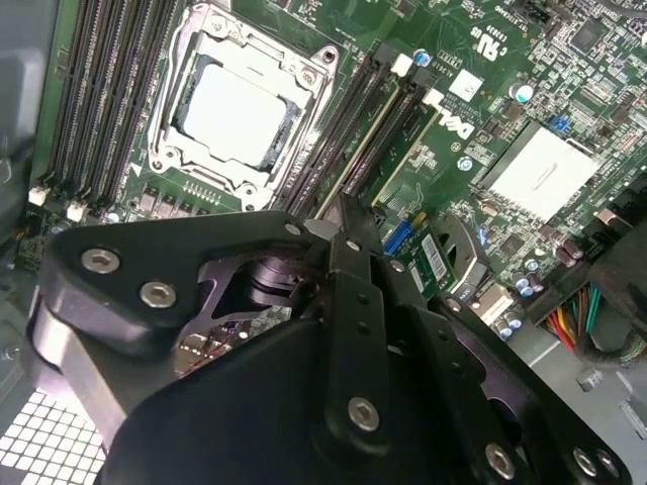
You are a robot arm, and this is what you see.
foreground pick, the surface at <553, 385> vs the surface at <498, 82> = surface at <498, 82>
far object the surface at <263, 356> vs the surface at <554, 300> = surface at <554, 300>
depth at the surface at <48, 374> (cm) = 7.6
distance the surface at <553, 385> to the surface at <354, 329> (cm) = 22.7
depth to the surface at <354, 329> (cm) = 8.2
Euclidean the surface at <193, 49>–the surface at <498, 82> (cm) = 14.9
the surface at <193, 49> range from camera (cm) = 18.5
